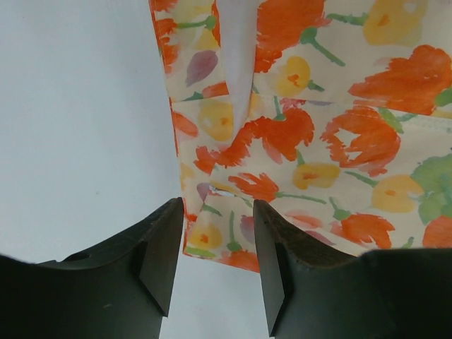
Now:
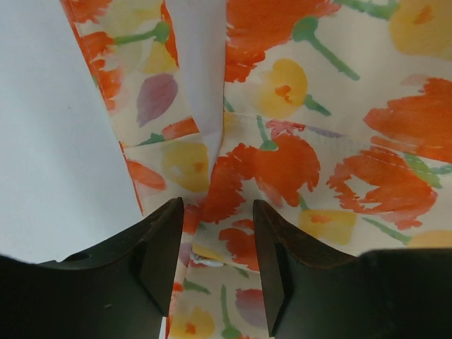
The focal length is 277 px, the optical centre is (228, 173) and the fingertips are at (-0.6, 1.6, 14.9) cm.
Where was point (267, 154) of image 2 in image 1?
[278, 123]
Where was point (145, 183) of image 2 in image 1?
[183, 130]
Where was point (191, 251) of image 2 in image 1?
[210, 184]
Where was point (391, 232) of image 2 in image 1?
[364, 179]
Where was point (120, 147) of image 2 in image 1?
[169, 102]
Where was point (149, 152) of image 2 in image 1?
[190, 107]
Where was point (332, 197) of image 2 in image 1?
[324, 148]
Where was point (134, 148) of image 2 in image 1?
[180, 103]
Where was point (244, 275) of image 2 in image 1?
[248, 205]
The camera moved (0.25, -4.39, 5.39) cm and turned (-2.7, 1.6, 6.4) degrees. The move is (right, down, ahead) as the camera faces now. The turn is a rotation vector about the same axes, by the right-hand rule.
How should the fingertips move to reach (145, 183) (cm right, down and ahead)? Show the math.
In image 1: (183, 130)
Lens distortion: small
With the camera's turn undone = (183, 130) rotated by (2.7, -1.6, -6.4) degrees = (169, 122)
Disparity in y = 122 - 183 = -61 px
Pixels from centre = 122 - 173 = -51 px
Depth = (focal length * move down - pixels from centre * move ahead) / disparity = (277 * (-4.39) - (-51) * 5.39) / (-61) = (-1216.03 - (-274.89)) / (-61) = -941.14 / (-61) = 15.4 cm
Right of the camera = (x - centre x) * depth / focal length = (145 - 228) * 15.4 / 277 = -4.6 cm
Down from the camera = (y - centre y) * depth / focal length = (183 - 173) * 15.4 / 277 = 0.6 cm
From the fingertips = (right, down, depth) - fingertips = (-4.6, 0.6, 15.4) - (-0.6, 1.6, 14.9) = (-4.0, -1.0, 0.5) cm
Would closing now pinch that exact spot? maybe
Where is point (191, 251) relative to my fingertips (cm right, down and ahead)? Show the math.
In image 1: (210, 184)
Lens distortion: small
With the camera's turn undone = (210, 184) rotated by (2.7, -1.6, -6.4) degrees = (203, 173)
Disparity in y = 173 - 251 = -78 px
Pixels from centre = 173 - 173 = 0 px
Depth = (focal length * move down - pixels from centre * move ahead) / disparity = (277 * (-4.39) - 0 * 5.39) / (-78) = (-1216.03 - 0) / (-78) = -1216.03 / (-78) = 15.6 cm
Right of the camera = (x - centre x) * depth / focal length = (191 - 228) * 15.6 / 277 = -2.1 cm
Down from the camera = (y - centre y) * depth / focal length = (251 - 173) * 15.6 / 277 = 4.4 cm
From the fingertips = (right, down, depth) - fingertips = (-2.1, 4.4, 15.6) - (-0.6, 1.6, 14.9) = (-1.5, 2.8, 0.7) cm
Would closing now pinch that exact spot? no
